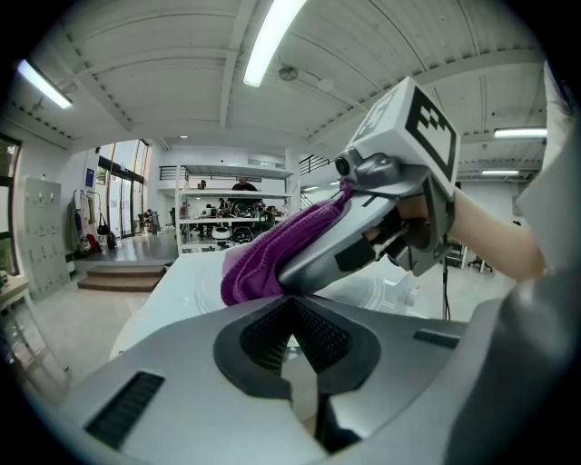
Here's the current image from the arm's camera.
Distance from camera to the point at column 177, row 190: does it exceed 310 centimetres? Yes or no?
no

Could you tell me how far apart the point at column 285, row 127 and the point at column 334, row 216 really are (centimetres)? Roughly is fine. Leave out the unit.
314

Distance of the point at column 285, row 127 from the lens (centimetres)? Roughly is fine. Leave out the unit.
247

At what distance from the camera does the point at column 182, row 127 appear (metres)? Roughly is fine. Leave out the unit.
1.79

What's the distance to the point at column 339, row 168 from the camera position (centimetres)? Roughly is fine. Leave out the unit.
14

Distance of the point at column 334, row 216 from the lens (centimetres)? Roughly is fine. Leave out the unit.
12

